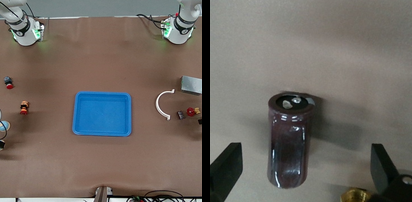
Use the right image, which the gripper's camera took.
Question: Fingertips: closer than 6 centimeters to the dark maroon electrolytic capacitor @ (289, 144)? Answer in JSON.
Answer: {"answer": true}

